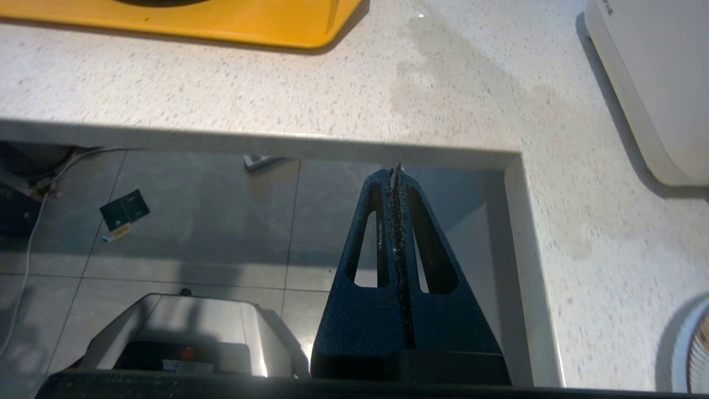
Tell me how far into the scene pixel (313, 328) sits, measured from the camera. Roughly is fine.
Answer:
I'd say 104cm.
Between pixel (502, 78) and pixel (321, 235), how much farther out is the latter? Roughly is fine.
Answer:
It's 81cm deeper.
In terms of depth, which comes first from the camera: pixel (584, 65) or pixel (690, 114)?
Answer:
I'd say pixel (690, 114).
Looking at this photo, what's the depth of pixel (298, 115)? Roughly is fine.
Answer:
I'd estimate 32cm.
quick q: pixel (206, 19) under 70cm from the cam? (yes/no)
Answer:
yes
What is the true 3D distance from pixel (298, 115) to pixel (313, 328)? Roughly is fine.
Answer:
Straight line: 85cm.
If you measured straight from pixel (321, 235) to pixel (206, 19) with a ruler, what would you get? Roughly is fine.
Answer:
Roughly 86cm in a straight line.
